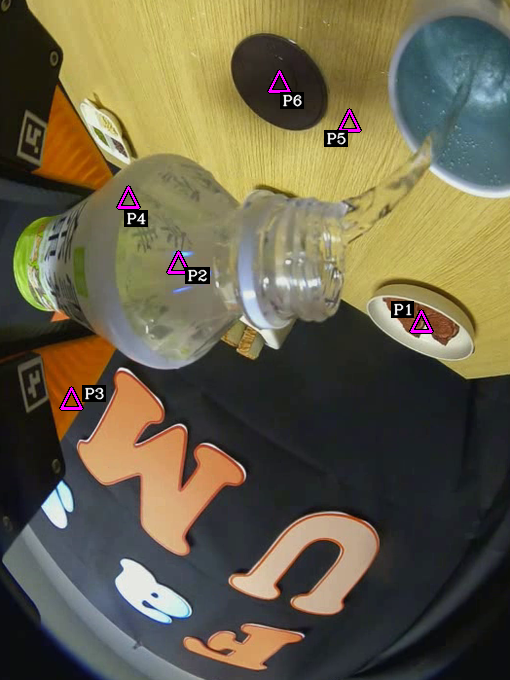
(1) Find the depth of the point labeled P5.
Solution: approx. 20.4 centimeters
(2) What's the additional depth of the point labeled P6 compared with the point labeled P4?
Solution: approx. 13.3 centimeters
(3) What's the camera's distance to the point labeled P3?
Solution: approx. 9.4 centimeters
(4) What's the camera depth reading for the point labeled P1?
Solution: approx. 42.3 centimeters
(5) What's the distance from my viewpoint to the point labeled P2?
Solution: approx. 7.3 centimeters
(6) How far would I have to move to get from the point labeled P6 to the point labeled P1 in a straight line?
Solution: approx. 39.8 centimeters
